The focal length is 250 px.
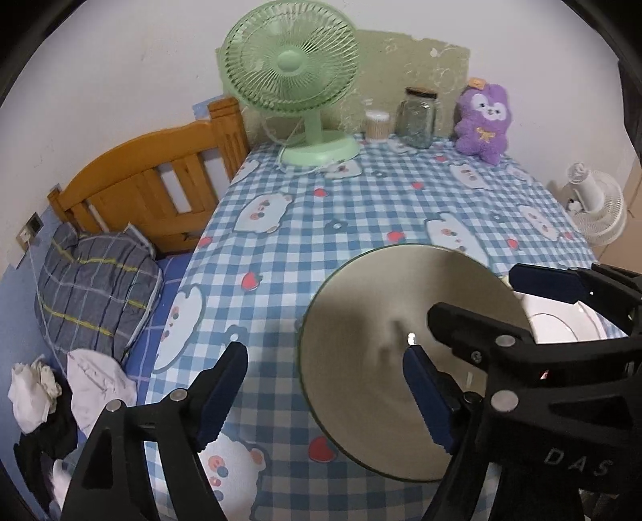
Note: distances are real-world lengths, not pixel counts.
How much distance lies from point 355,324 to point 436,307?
50mm

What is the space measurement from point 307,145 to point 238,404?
469 mm

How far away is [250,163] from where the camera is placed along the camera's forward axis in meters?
0.460

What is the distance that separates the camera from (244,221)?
1.086 feet

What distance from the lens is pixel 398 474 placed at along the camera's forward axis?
0.235 ft

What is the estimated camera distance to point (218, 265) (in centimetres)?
28.2

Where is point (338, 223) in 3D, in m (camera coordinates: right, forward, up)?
(0.020, 0.319, 0.076)

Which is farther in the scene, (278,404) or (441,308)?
(278,404)

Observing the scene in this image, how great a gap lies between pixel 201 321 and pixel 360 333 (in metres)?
0.182

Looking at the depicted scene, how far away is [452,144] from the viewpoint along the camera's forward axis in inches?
19.49

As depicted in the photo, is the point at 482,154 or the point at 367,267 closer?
the point at 367,267

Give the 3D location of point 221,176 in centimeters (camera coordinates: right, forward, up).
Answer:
(-28.7, 60.8, 29.1)

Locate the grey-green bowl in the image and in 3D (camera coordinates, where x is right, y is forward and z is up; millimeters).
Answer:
(384, 352), at (38, 145, -44)

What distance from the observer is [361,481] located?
0.140 metres

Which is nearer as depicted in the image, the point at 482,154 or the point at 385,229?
the point at 385,229

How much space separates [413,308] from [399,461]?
9.6 centimetres

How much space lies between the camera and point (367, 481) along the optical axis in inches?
5.52

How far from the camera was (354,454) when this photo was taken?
7.9 centimetres
